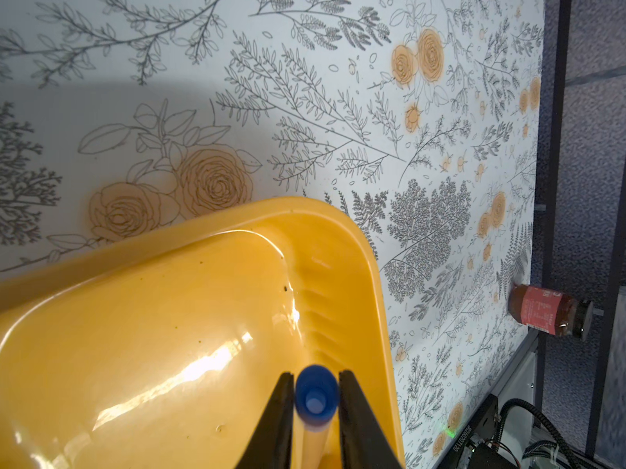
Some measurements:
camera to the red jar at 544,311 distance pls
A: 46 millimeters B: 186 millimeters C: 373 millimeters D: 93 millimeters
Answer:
C
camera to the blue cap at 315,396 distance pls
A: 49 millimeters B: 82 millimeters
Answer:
B
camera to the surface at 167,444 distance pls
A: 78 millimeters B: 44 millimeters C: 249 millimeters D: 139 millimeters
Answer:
D
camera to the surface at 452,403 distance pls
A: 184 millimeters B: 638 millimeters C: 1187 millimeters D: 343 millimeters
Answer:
D
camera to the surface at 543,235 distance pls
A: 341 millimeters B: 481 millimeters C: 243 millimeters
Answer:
B
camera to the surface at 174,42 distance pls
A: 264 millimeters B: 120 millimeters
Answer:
B
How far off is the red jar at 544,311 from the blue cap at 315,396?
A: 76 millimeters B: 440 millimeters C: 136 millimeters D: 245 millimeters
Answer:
B
